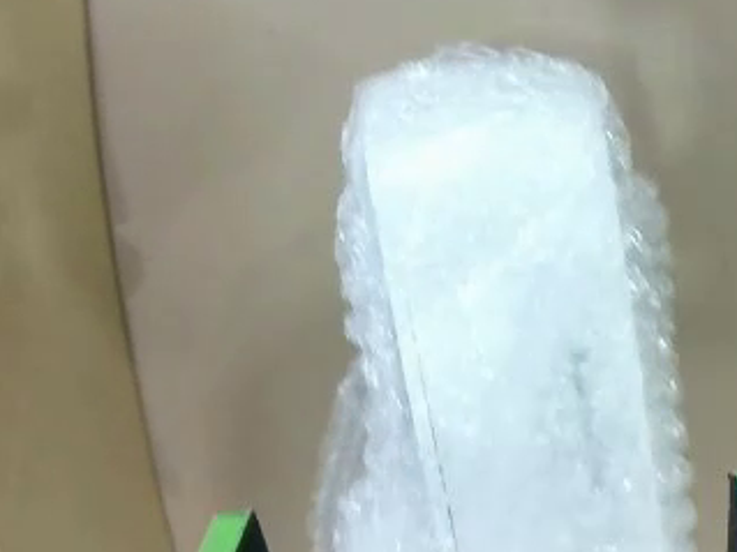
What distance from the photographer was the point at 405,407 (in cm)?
16.5

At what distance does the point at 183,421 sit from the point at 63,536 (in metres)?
0.06

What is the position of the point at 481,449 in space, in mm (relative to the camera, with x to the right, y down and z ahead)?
(22, 34, 162)

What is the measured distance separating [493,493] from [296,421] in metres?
0.12

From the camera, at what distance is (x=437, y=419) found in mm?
163

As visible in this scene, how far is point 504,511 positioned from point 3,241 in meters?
0.17

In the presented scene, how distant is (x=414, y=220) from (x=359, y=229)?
1.3cm

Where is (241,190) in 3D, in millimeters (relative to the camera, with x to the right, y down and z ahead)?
(-41, -27, 267)

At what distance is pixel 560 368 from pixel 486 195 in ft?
0.12

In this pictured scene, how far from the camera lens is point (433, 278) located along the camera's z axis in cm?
15.9

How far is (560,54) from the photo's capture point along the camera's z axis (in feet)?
0.73

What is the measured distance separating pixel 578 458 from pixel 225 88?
0.543 ft

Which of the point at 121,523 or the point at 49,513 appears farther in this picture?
the point at 121,523

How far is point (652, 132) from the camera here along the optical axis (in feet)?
0.71

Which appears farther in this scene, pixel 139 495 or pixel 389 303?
pixel 139 495

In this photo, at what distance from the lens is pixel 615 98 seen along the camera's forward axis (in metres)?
0.22

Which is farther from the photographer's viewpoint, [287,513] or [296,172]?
[287,513]

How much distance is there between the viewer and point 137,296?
28.9cm

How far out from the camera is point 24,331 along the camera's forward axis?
245mm

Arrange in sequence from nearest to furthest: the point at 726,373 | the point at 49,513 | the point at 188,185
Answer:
the point at 726,373, the point at 49,513, the point at 188,185

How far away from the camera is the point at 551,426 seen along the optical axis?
0.520 feet

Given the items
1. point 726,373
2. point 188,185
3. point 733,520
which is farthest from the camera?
point 188,185

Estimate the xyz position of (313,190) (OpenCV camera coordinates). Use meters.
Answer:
(-0.017, -0.026, 0.257)
